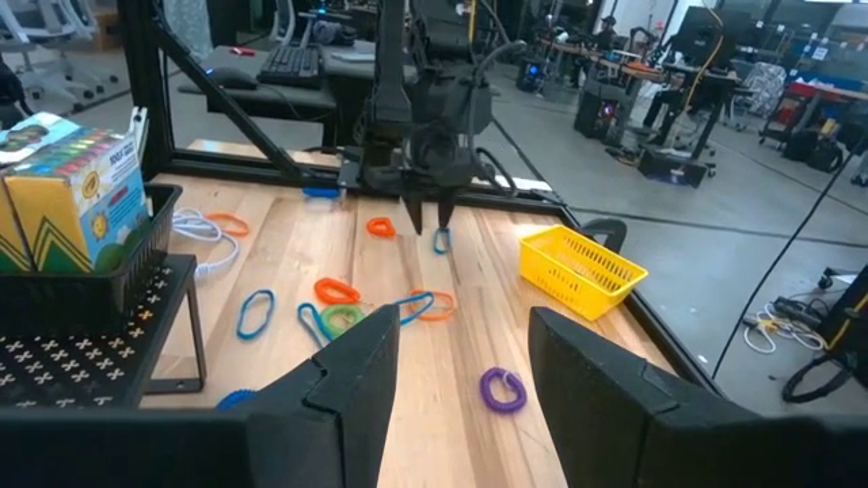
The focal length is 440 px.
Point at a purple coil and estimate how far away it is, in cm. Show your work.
Location: (513, 405)
Edge pixels: (491, 368), (512, 411)
Size in the image = sqrt((512 - 491)^2 + (411 - 368)^2) = 48 px
Actual size: about 5.0 cm
Depth = focal length * actual size / size in the image = 440 * 5.0 / 48 = 45.8 cm
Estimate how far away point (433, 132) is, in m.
0.529
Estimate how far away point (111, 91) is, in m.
3.529
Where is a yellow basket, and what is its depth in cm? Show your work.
Location: (579, 285)
Edge pixels: (521, 241), (623, 298)
Size in the image = sqrt((623 - 521)^2 + (298 - 241)^2) = 117 px
Actual size: about 15.0 cm
Depth = focal length * actual size / size in the image = 440 * 15.0 / 117 = 56.4 cm
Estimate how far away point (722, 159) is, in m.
4.989
